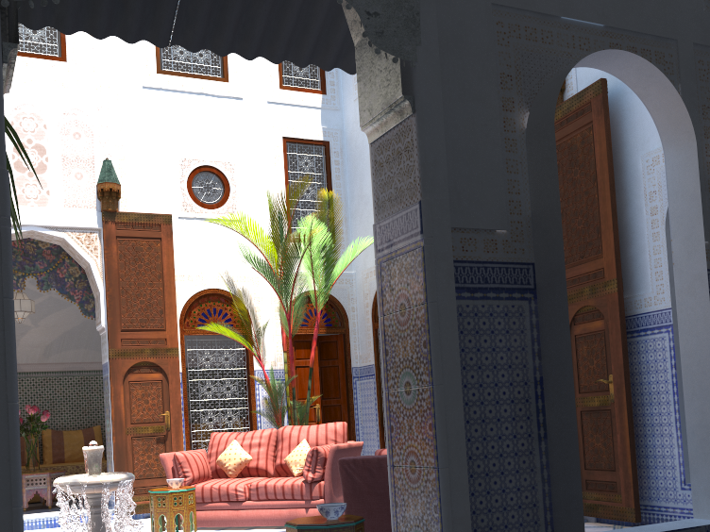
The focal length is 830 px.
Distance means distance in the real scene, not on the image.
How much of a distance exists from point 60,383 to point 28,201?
8.85 ft

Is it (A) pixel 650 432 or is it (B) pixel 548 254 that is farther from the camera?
(A) pixel 650 432

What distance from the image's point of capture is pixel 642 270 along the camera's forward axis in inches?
183

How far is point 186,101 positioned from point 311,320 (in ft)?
7.19

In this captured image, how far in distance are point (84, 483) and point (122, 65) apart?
4.31 meters

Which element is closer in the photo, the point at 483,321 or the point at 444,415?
the point at 444,415

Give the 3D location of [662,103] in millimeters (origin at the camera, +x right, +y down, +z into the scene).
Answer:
(1122, -585, 3171)

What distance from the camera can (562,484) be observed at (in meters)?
2.67

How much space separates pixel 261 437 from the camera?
236 inches

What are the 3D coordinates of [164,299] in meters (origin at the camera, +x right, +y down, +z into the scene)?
(-1.59, 0.28, 6.89)

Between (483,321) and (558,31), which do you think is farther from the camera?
(558,31)

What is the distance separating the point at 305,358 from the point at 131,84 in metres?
2.77

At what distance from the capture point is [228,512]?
5.50m

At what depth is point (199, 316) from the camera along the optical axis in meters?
7.08

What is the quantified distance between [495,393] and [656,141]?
2.51m

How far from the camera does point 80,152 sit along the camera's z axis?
689 centimetres

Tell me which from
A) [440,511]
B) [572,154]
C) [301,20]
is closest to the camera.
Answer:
[440,511]

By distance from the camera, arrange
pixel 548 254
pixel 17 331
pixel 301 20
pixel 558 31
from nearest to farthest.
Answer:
pixel 548 254 < pixel 558 31 < pixel 301 20 < pixel 17 331

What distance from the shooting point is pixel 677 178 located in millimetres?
3165

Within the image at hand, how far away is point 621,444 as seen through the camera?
14.9 ft

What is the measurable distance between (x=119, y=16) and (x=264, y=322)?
4471 mm

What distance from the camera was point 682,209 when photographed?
10.3 feet

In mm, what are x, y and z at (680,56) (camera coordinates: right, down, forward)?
(1246, -793, 3353)
